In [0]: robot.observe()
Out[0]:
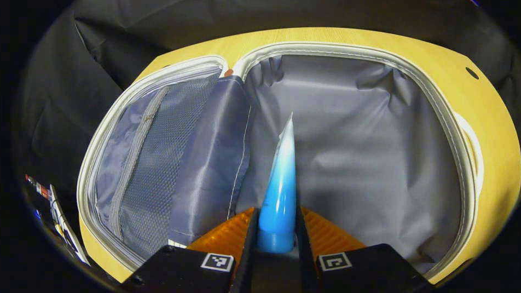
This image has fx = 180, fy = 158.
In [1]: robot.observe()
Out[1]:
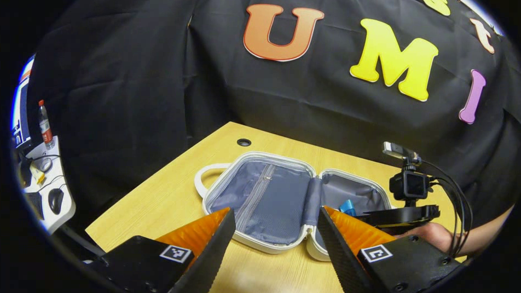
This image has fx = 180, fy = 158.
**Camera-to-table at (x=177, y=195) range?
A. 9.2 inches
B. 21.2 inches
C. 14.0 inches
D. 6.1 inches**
C

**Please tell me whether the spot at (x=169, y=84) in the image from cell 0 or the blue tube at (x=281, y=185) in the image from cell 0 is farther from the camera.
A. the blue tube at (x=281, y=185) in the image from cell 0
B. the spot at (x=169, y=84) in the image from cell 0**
B

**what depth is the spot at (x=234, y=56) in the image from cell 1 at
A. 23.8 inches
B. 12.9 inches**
A

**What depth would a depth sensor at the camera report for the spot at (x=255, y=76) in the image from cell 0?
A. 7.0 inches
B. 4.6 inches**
A

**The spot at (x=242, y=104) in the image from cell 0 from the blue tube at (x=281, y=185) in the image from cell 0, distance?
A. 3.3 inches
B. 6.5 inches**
A

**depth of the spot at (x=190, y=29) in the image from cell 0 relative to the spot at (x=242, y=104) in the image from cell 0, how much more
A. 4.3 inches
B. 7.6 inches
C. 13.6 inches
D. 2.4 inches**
B

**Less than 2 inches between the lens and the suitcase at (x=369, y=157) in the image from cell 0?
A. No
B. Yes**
A

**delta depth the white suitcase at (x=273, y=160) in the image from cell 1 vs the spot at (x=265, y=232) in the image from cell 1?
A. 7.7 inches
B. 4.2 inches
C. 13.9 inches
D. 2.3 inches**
A

